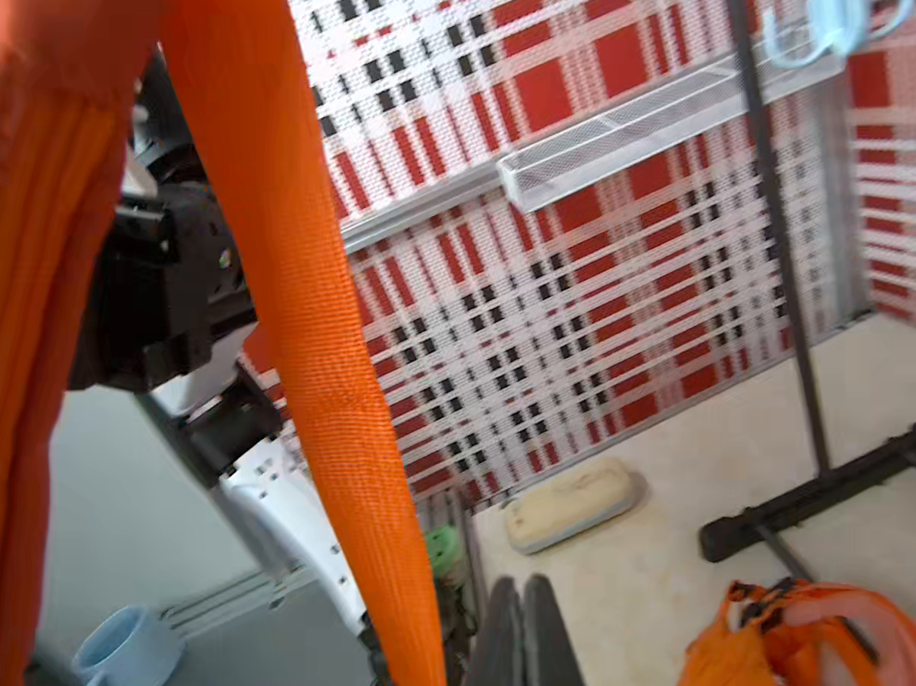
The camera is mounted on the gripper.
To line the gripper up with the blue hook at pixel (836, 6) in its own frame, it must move eleven centimetres up.
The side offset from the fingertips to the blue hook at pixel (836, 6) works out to twenty centimetres right.
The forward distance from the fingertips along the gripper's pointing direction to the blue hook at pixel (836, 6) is thirty centimetres.
